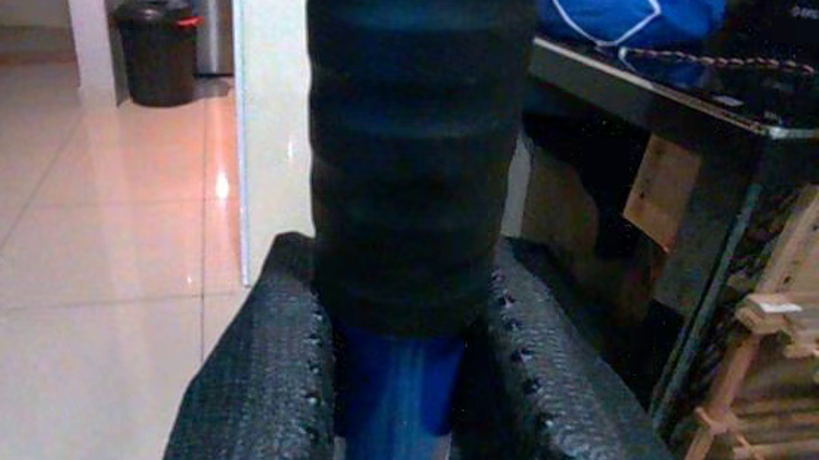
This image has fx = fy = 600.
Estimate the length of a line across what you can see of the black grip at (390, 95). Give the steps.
Actual span ≈ 2.3 cm
Opposite edges: (311, 95), (521, 95)
Span in pixels = 521 - 311 = 210 px
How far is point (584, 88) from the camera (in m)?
0.939
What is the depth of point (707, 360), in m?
0.811
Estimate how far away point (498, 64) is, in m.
0.062
